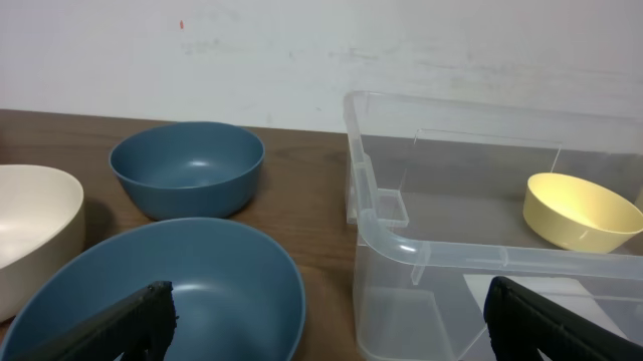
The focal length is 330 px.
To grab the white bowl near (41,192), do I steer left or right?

Left

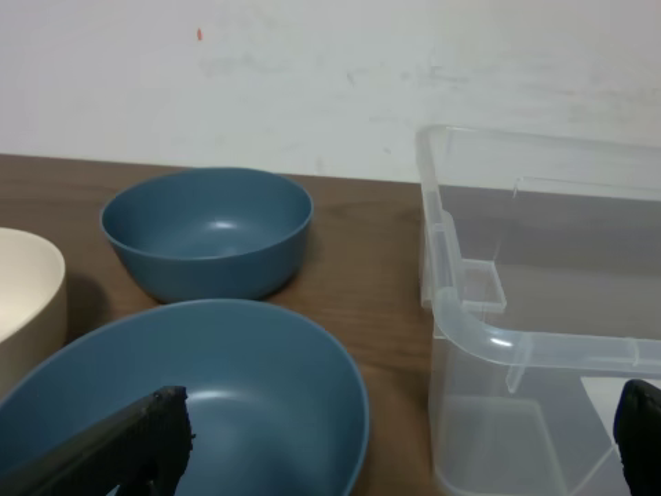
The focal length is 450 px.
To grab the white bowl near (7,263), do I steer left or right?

Left

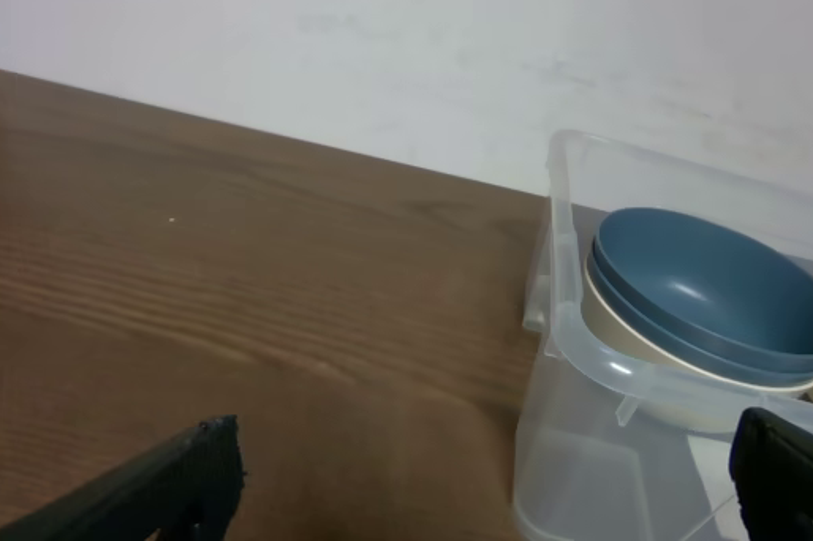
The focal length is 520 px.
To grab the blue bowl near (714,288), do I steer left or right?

Right

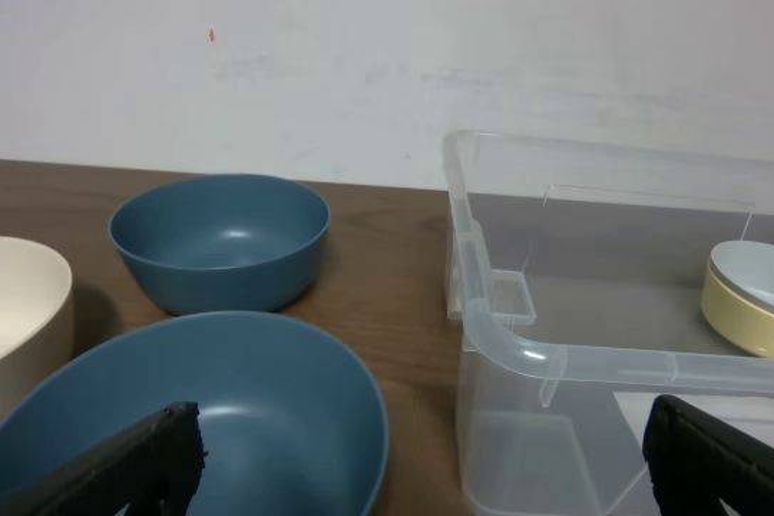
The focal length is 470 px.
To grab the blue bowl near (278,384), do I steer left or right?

Left

